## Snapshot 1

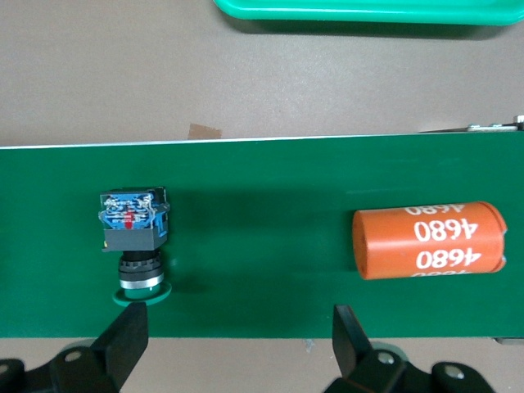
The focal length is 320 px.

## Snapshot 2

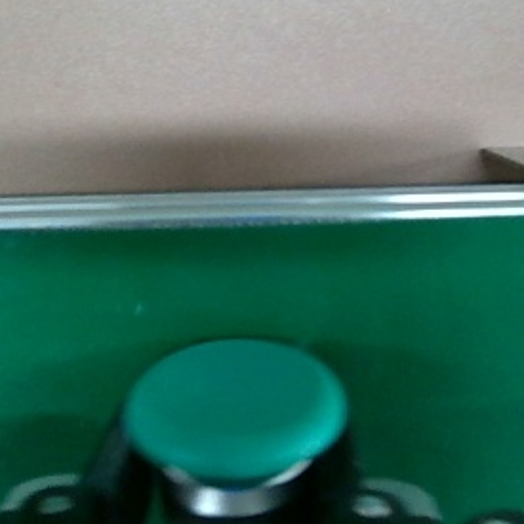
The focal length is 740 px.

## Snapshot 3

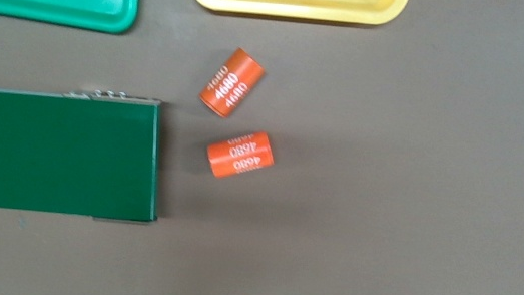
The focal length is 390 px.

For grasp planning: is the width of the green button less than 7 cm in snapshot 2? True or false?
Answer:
true
